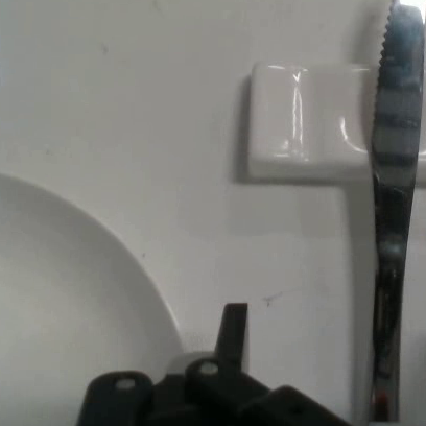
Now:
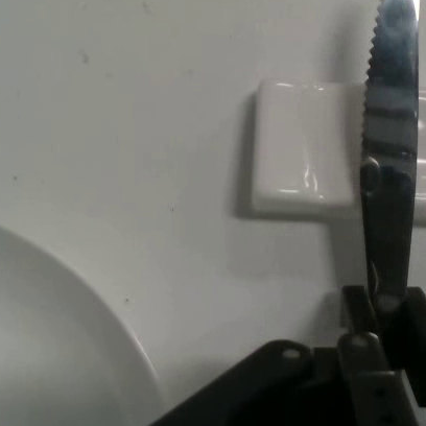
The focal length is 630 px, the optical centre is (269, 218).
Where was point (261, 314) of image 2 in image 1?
[259, 265]
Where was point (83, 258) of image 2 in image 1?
[105, 220]
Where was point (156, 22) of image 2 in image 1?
[163, 16]
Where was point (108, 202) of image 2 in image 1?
[125, 171]
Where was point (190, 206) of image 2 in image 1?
[196, 174]
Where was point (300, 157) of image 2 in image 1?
[289, 127]
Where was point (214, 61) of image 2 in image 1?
[214, 48]
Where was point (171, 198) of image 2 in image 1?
[179, 168]
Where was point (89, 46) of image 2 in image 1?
[106, 38]
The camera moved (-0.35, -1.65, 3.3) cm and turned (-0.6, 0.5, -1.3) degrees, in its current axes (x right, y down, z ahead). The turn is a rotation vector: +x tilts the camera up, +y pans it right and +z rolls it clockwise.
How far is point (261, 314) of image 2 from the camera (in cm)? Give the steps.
Match in image 1: (259, 265)
Lens distortion: small
Corrected for the turn = (259, 265) rotated by (0.6, -0.5, 1.3) degrees = (253, 258)
Parallax in y = 258 - 314 = -56 px
Pixels from centre = 258 - 218 = 40 px
Depth = (focal length * move down - pixels from centre * move ahead) / parallax = (630 * (-1.65) - 40 * 3.3) / (-56) = (-1039.5 - 132) / (-56) = -1171.5 / (-56) = 20.9 cm
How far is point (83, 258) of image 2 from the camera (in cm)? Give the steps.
Match in image 1: (105, 220)
Lens distortion: small
Corrected for the turn = (105, 220) rotated by (0.6, -0.5, 1.3) degrees = (99, 210)
Parallax in y = 210 - 258 = -48 px
Pixels from centre = 210 - 218 = -8 px
Depth = (focal length * move down - pixels from centre * move ahead) / parallax = (630 * (-1.65) - (-8) * 3.3) / (-48) = (-1039.5 - (-26.4)) / (-48) = -1013.1 / (-48) = 21.1 cm
